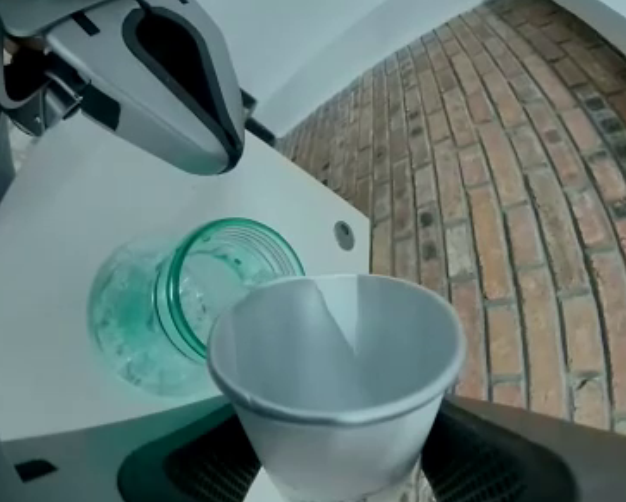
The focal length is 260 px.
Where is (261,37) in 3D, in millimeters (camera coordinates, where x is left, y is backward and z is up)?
(273, -1079, 1047)

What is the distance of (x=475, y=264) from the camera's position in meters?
0.414

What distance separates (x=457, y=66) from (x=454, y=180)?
1.497 feet

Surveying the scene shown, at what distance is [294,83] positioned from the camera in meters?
1.237

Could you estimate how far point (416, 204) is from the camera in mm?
566

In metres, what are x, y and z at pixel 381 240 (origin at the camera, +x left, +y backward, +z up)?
(-0.164, -0.603, 0.025)

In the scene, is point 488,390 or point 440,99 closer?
point 488,390

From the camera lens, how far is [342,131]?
3.178 feet

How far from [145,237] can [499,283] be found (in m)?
0.528

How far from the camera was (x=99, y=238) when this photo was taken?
262 millimetres

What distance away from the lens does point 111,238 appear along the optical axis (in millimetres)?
270

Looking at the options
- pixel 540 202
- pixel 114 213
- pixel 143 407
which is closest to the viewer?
pixel 143 407

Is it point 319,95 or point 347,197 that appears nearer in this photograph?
point 347,197

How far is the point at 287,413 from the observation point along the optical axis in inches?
1.85

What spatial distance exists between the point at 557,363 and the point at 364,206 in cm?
56.1

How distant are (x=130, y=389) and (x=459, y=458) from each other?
12.67 inches

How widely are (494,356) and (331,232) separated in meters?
0.378

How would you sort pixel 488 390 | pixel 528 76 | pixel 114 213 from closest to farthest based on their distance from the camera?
pixel 114 213 < pixel 488 390 < pixel 528 76

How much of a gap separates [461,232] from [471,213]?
1.78 inches

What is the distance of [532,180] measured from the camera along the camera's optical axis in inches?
15.00

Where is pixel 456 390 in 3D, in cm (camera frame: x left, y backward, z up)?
(-23.2, -35.4, -23.0)

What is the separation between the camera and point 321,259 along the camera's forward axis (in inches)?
19.38

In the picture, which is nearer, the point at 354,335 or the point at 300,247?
the point at 354,335
